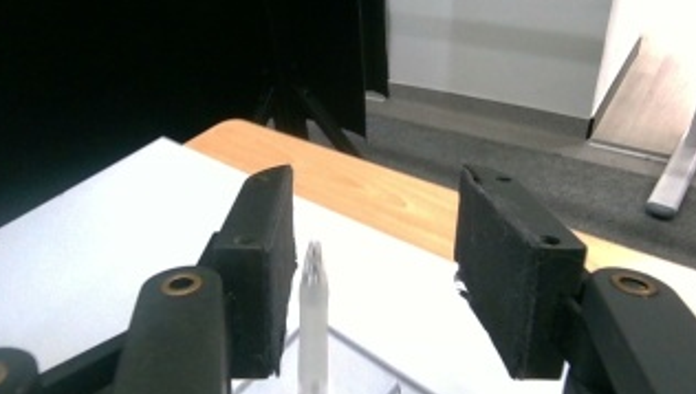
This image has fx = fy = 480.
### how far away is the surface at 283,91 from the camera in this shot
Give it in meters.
1.462

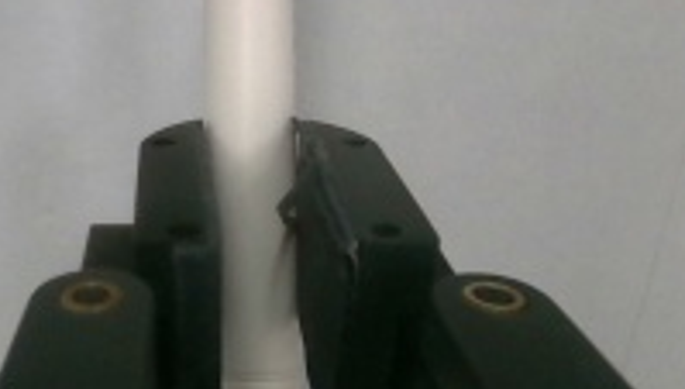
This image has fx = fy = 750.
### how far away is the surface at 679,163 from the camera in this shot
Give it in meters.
0.169

